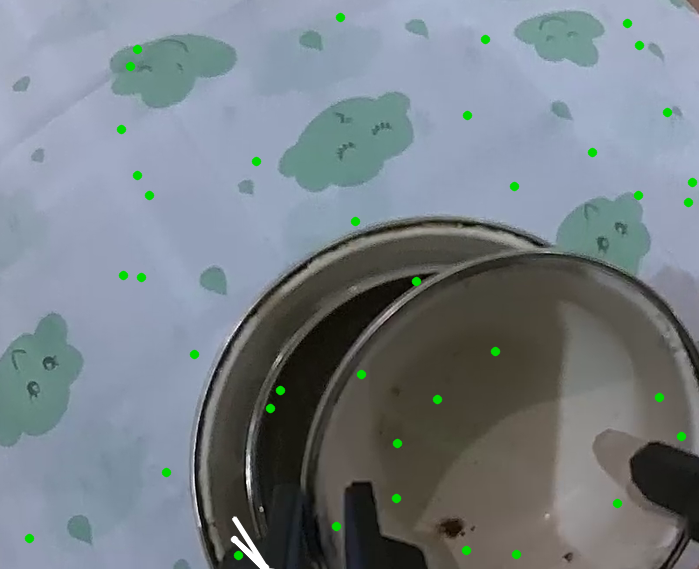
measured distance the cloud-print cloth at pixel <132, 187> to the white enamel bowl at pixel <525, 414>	20 centimeters
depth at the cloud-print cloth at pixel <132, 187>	24 centimeters
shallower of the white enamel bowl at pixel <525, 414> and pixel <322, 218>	The white enamel bowl at pixel <525, 414>
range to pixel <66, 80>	25 centimeters
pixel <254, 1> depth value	27 centimeters
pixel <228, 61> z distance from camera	26 centimeters
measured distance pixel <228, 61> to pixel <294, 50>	3 centimeters
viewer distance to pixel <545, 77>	27 centimeters
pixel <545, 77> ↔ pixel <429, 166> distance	10 centimeters
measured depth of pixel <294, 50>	26 centimeters
